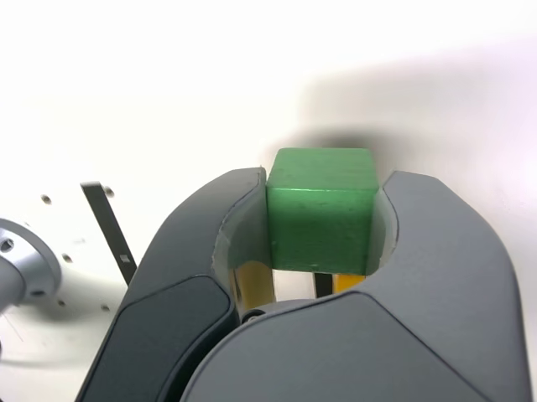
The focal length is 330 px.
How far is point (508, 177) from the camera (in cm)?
23.6
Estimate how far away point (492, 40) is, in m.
0.20
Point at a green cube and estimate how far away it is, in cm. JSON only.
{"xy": [321, 188], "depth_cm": 10.8}
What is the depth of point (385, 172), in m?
0.24
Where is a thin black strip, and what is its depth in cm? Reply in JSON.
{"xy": [94, 192], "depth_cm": 28.4}
